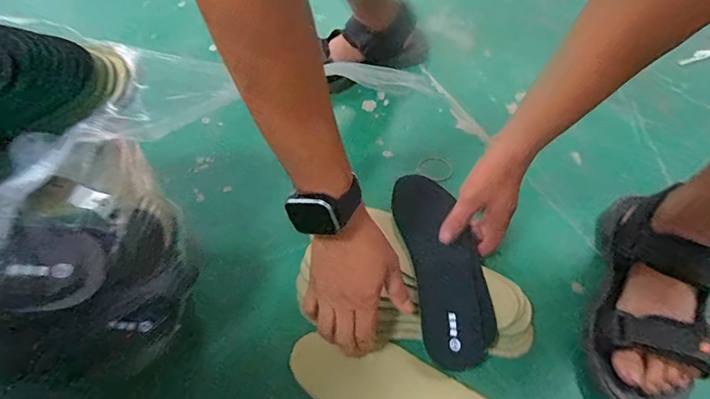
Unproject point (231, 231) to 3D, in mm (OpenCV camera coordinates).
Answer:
(-166, 44, 573)

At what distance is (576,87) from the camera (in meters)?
0.35

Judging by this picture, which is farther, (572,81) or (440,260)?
(440,260)

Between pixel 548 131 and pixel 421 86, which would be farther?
pixel 421 86

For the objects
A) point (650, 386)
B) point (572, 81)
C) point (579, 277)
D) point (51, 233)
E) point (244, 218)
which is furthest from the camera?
point (244, 218)

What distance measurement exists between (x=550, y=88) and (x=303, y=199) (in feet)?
0.77

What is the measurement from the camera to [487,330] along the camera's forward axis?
1.426 ft

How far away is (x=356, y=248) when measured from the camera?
39.6 centimetres

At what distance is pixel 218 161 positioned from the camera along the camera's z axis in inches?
25.23

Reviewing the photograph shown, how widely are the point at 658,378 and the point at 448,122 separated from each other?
42.9 cm

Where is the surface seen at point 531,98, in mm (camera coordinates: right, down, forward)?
(162, -93, 392)

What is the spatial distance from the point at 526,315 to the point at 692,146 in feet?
1.55

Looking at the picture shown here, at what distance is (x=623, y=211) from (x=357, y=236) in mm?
358

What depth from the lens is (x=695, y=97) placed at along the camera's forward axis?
2.285ft

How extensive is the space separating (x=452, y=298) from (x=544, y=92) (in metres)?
0.22

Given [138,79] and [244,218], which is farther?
[244,218]

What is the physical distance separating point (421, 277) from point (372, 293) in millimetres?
88

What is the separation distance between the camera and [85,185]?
13.37 inches

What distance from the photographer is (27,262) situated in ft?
1.00

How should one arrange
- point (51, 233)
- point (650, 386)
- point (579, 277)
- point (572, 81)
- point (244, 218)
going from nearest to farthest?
point (51, 233)
point (572, 81)
point (650, 386)
point (579, 277)
point (244, 218)

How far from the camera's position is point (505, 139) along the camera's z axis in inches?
16.24

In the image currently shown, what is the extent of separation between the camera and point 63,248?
1.036ft

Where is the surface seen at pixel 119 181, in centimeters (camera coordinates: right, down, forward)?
(-20.6, -1.6, 37.2)
